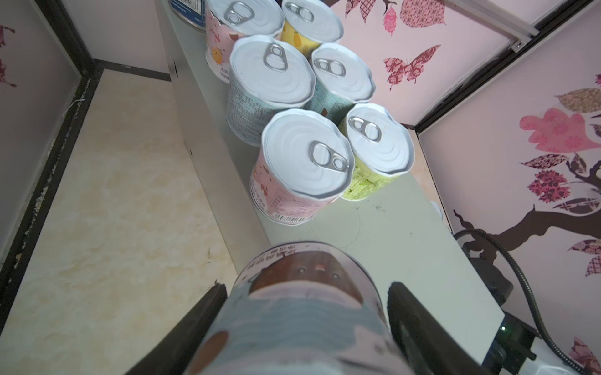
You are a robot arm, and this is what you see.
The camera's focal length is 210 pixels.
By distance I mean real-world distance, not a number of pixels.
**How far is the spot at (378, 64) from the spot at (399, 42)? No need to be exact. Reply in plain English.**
The real-world distance between the spot at (378, 64) and the spot at (399, 42) is approximately 80 mm.

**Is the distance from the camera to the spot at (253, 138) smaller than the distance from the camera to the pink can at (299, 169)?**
nope

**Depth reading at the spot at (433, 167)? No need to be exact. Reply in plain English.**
Seen from the camera, the spot at (433, 167) lies at a depth of 926 mm.

